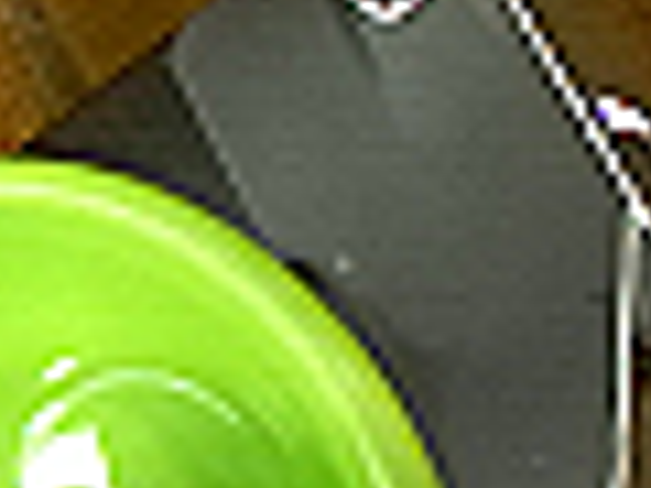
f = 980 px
The point at (x=602, y=146) has a depth from the camera of 22.2 inches.
From the viewpoint of this photo, the point at (x=276, y=70) is 24.5 inches away.
Of the point at (x=157, y=92) and the point at (x=16, y=178), the one sitting further away is the point at (x=157, y=92).
